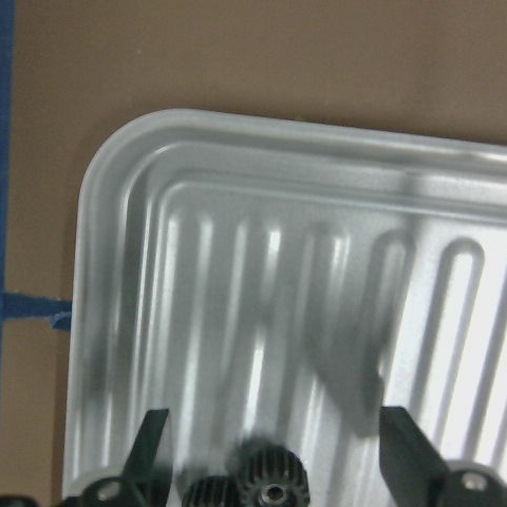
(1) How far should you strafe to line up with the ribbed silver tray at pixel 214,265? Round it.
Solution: 2 centimeters to the left
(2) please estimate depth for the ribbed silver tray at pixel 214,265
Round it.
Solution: 15 centimeters
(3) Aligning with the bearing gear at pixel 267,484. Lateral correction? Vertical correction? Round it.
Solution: 0 centimeters to the left, 1 centimeter down
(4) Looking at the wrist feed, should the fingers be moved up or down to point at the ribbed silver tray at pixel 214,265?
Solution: up
